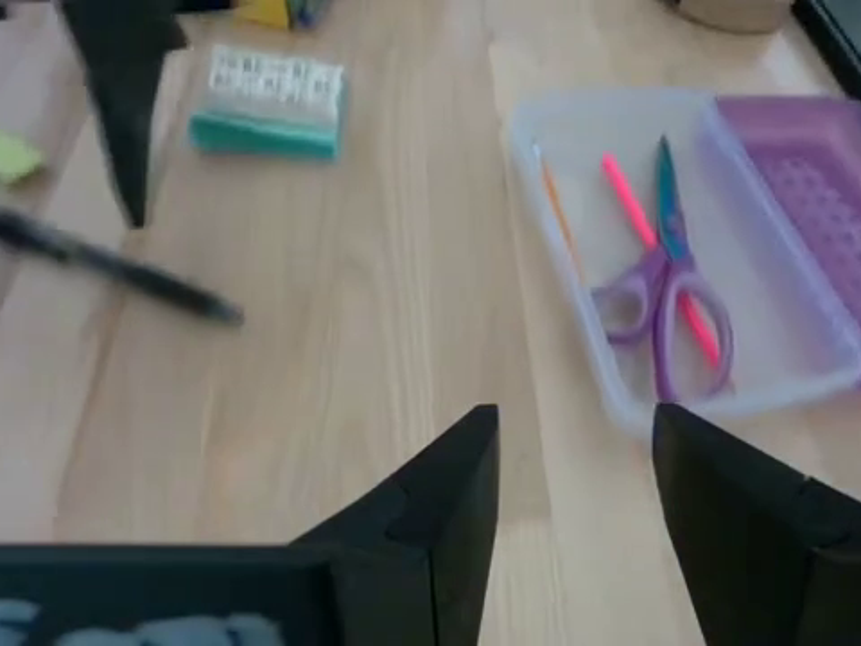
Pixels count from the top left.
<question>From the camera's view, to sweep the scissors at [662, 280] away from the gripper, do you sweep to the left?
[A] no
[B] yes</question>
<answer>A</answer>
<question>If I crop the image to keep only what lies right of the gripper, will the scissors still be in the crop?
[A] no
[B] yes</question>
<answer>B</answer>
